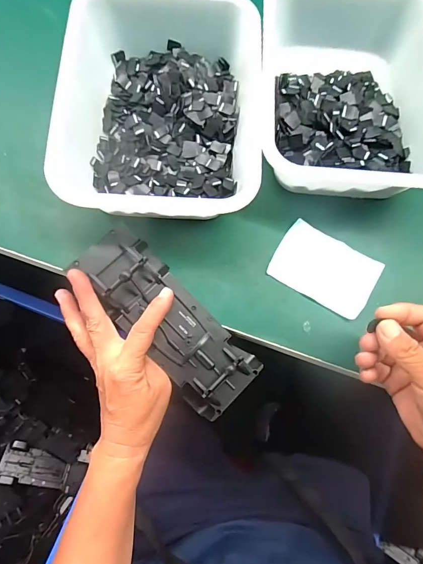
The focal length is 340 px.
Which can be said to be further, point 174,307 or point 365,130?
point 365,130

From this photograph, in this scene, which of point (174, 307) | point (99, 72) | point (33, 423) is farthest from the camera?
point (33, 423)

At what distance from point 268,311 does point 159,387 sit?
5.04 inches

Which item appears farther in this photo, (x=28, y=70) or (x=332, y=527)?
(x=28, y=70)

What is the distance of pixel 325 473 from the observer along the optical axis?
0.440 metres

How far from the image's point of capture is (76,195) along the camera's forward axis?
0.325 metres

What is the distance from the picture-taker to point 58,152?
12.68 inches

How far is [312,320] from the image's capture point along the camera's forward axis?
334 millimetres

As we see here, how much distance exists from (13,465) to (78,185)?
65.6cm

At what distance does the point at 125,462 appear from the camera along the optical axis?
27.9cm

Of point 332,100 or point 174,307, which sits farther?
point 332,100

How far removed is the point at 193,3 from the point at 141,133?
0.502ft

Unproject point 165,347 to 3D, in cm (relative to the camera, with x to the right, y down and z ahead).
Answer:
(-4.3, 6.2, 31.3)

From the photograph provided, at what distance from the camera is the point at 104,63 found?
40.7 centimetres

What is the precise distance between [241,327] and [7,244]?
0.245 m

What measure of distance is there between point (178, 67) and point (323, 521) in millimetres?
530

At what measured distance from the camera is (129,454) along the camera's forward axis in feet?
0.920

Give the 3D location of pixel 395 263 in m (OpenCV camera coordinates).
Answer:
(0.204, -0.019, 0.383)

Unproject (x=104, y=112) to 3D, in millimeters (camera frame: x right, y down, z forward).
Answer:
(-116, -182, 397)

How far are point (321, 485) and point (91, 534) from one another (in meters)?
0.290

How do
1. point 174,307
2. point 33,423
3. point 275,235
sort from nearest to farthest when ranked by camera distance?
point 174,307
point 275,235
point 33,423

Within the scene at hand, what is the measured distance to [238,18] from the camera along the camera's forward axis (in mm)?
393

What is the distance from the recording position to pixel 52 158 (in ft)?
1.030
